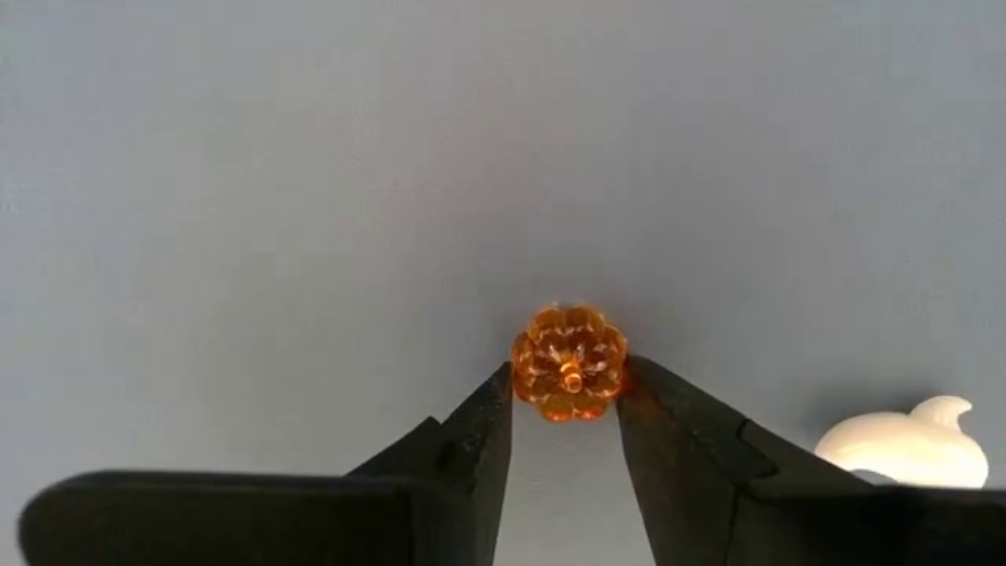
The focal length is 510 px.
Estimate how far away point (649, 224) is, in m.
0.102
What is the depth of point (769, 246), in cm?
10.2
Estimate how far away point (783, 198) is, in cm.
10.0
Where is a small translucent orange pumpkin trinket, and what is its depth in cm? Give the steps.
Location: (568, 354)
Edges: (511, 363), (623, 363)
Span in pixels = 623 − 511 = 112 px
Real span ≈ 2.1 cm
Distance = focal length × real span / span in pixels = 510 × 2.1 / 112 = 9.6 cm
